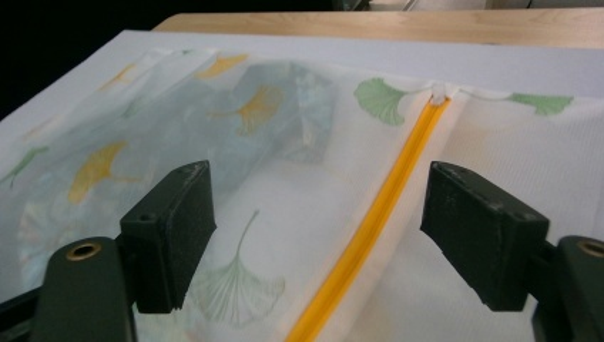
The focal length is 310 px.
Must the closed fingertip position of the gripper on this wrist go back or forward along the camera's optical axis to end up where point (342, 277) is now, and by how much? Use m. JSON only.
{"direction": "forward", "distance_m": 0.036}

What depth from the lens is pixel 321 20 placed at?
0.41 meters

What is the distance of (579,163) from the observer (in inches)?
6.15

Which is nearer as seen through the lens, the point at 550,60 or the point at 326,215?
the point at 326,215

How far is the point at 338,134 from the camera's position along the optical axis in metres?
0.20

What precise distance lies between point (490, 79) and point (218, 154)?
0.20 metres

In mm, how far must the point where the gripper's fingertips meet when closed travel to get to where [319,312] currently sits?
62

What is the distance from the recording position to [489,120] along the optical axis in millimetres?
190

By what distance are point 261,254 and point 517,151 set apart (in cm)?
15.2

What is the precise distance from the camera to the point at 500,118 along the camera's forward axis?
188mm

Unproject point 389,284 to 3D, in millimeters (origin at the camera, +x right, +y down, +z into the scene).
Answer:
(41, 52, 142)

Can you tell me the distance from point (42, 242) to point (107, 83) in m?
0.27

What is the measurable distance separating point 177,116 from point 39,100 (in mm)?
327

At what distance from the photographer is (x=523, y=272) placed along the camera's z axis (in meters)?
0.07

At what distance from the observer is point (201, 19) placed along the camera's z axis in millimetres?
543

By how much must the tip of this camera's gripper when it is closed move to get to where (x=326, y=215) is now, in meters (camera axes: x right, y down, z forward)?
(0.006, 0.016, 0.060)

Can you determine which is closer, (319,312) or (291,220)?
(319,312)

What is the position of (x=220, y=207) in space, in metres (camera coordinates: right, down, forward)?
(-0.049, 0.022, 0.189)

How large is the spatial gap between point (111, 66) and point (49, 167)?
246 millimetres

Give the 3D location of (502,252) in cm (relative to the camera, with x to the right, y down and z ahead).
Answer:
(4.7, 1.9, 7.2)

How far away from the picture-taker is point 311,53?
314 mm

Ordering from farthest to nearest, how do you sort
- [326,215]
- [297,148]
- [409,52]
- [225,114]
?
1. [409,52]
2. [225,114]
3. [297,148]
4. [326,215]

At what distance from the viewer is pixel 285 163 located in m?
0.20

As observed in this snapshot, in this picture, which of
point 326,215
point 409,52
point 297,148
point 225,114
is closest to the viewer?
point 326,215

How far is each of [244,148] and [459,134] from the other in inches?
5.40

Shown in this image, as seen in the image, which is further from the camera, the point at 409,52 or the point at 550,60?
the point at 409,52

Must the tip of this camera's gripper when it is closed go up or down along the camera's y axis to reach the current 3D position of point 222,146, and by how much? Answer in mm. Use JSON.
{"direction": "up", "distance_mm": 26}
